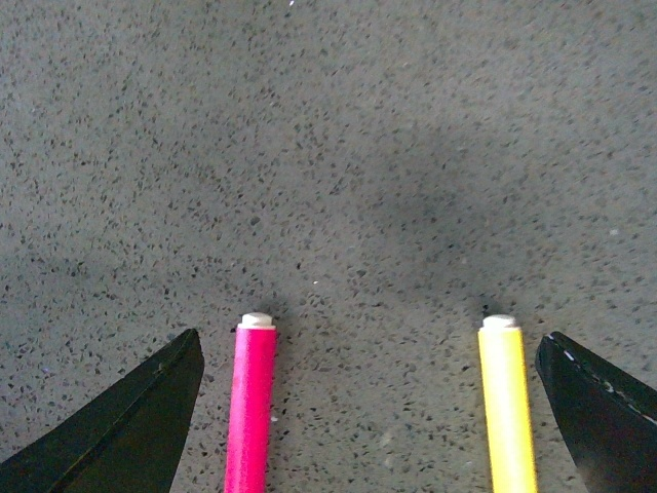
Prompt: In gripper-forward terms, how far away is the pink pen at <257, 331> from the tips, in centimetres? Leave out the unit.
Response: 4.4

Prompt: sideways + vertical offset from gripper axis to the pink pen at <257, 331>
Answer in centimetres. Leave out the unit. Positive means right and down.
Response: [-3.5, 3.5]

